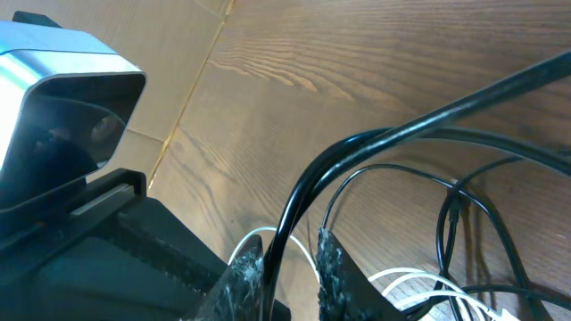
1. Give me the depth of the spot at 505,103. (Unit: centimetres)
22.5
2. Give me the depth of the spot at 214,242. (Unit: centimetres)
48.2
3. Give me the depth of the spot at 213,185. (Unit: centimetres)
54.6
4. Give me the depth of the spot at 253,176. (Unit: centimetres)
45.3
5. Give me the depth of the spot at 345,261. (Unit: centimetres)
7.2
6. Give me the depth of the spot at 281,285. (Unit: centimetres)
34.0
